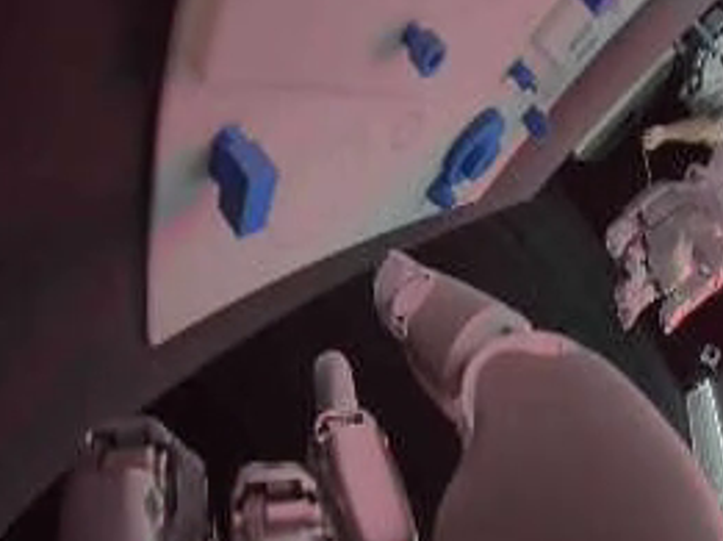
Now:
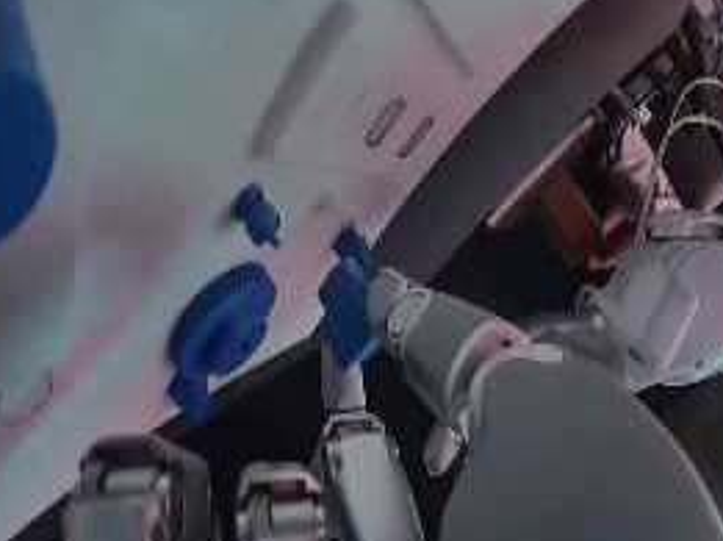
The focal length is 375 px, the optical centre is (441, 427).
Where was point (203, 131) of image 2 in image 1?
[526, 20]
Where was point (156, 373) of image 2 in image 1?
[432, 168]
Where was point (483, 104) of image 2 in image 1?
[616, 33]
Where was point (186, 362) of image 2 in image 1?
[459, 160]
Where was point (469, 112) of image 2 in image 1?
[608, 38]
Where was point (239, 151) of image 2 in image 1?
[528, 36]
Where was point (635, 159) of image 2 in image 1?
[715, 87]
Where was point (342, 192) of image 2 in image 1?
[542, 79]
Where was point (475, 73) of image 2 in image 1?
[619, 13]
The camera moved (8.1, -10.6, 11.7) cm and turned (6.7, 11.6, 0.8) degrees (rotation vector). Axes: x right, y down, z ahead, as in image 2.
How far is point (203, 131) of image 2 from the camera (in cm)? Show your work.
Match in image 1: (526, 20)
Lens distortion: too large to triangulate
Depth by eye ~ 8.3 cm
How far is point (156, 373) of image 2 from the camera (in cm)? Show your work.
Match in image 1: (432, 168)
Lens distortion: too large to triangulate
Depth by eye ~ 15.7 cm
